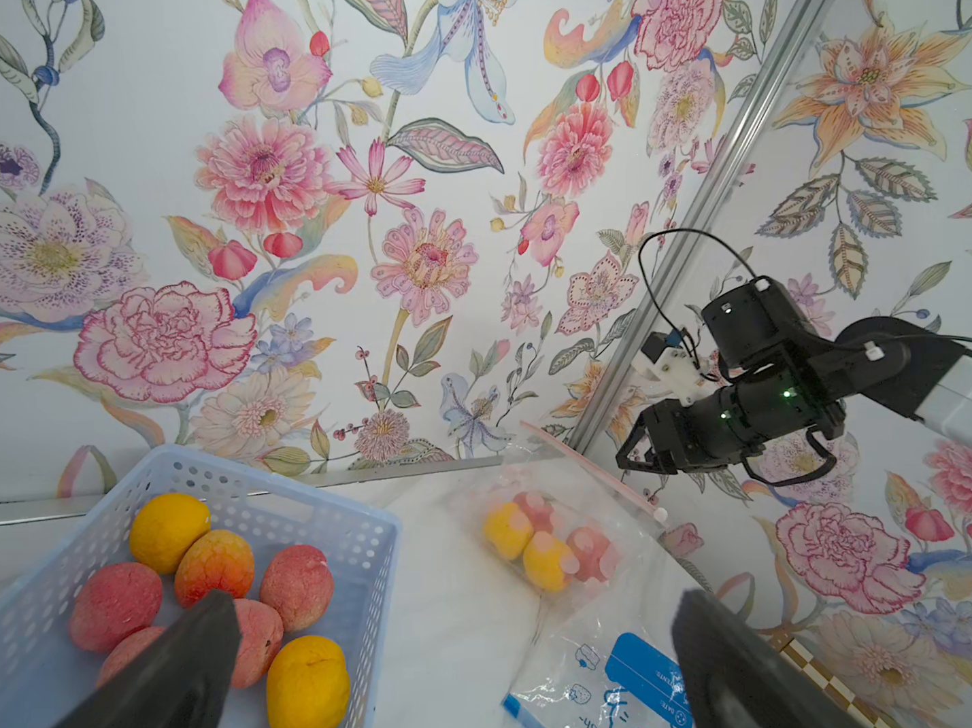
**Which half of the photo would a careless crop have to discard to lose the part of the blue basket at <12, 677>, right or left?
[A] right
[B] left**
B

**If I push the blue basket at <12, 677> from its left side, will it move toward the centre or away from the centre of the photo?
[A] toward the centre
[B] away from the centre**
A

**Would the centre of the photo get closer to the peach at <216, 566> if the peach at <216, 566> were nudged slightly leftward?
[A] no
[B] yes**
A

